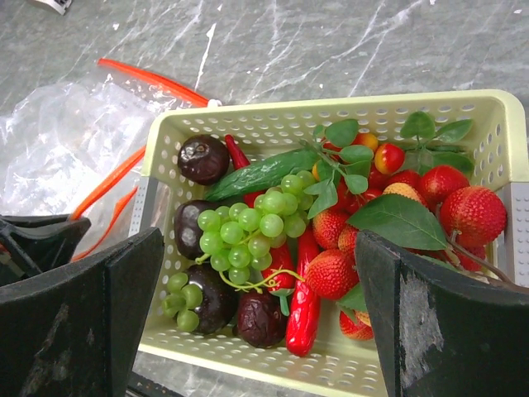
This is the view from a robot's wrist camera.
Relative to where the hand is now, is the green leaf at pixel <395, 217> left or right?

Right.

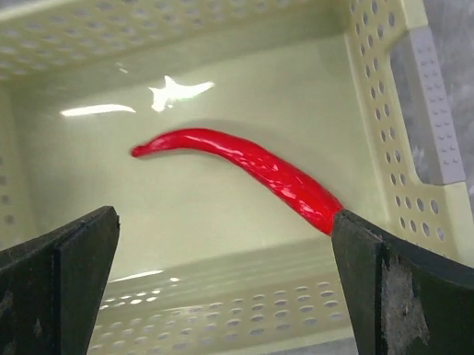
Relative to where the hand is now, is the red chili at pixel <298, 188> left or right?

Right.

